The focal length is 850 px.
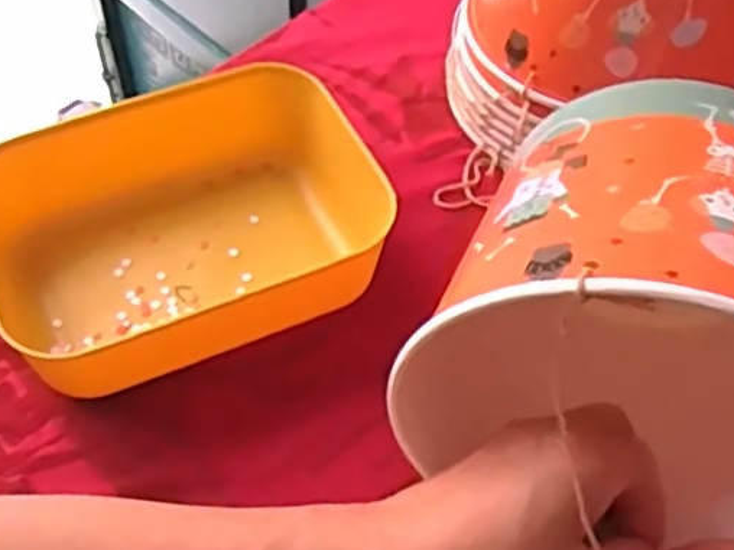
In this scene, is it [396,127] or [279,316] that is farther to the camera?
[396,127]

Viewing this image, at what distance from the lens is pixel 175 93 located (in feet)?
1.445

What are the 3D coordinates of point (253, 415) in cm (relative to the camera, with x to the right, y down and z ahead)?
(-5.4, 6.6, 39.3)

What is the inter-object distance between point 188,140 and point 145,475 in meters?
0.185

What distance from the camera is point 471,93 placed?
49.5 centimetres

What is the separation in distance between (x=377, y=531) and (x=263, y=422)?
108 millimetres

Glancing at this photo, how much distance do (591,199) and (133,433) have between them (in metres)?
0.225

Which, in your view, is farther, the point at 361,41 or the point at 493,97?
the point at 361,41

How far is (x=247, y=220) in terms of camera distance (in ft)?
1.535

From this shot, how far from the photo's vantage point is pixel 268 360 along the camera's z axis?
0.409 meters

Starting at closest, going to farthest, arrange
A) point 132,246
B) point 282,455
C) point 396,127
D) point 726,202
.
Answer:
point 726,202, point 282,455, point 132,246, point 396,127

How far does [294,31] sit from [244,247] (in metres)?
0.188

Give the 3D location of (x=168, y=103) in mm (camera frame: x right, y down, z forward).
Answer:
(-105, -90, 441)

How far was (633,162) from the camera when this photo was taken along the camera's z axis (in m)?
0.309

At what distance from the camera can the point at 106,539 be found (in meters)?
0.295

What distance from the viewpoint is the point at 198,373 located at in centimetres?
40.2

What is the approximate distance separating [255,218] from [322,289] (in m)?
0.090

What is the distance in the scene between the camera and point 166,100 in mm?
440

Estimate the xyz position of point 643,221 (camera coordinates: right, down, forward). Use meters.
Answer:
(0.087, -0.016, 0.280)

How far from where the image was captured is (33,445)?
1.248ft

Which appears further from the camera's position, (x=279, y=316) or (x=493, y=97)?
(x=493, y=97)

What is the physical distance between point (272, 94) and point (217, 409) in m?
0.178

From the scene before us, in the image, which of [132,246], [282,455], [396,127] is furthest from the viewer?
[396,127]
